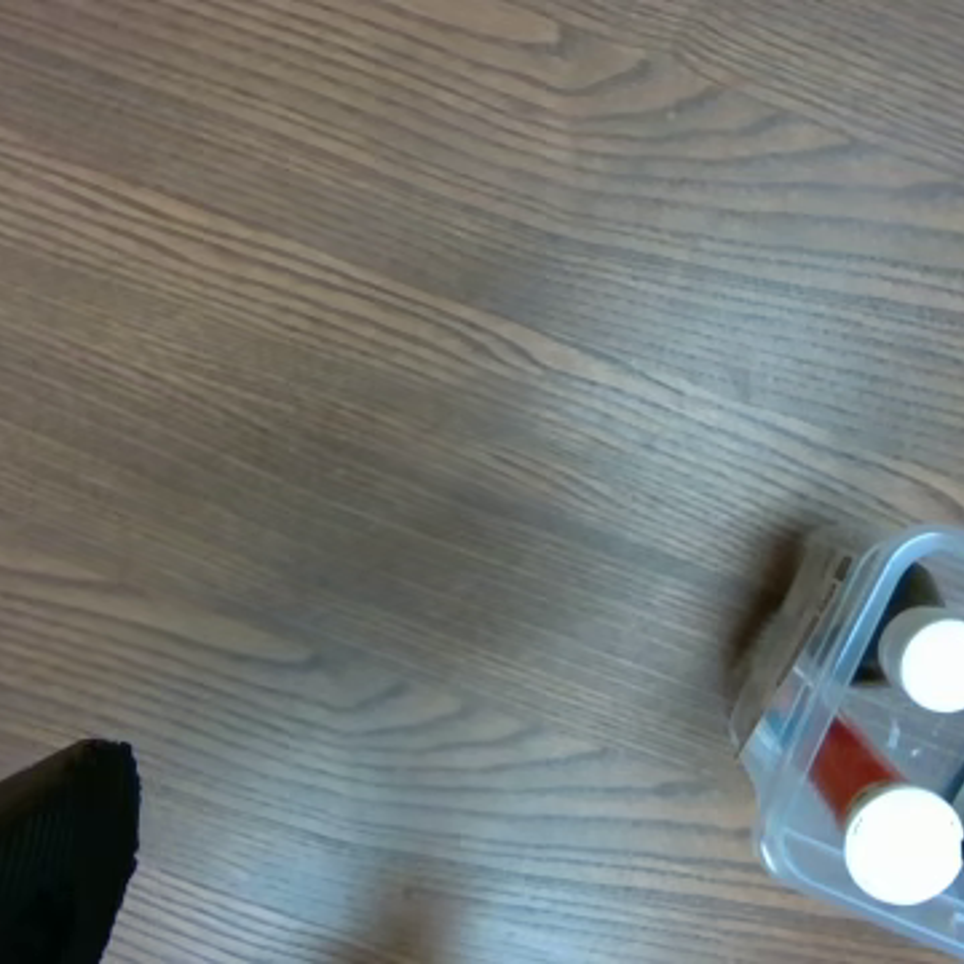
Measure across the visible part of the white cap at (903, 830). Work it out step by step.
Real size ≈ 3.5 cm
Edges: (903, 785), (903, 903)
Size in the image = 903 - 785 = 118 px
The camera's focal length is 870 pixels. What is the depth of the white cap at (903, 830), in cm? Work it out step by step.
Distance from the camera = focal length × real size / size in the image = 870 × 3.5 / 118 = 25.8 cm
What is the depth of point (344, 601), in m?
0.374
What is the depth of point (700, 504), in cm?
37.6
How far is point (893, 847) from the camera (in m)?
0.245
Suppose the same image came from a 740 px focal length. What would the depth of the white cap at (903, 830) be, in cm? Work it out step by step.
Distance from the camera = focal length × real size / size in the image = 740 × 3.5 / 118 = 21.9 cm
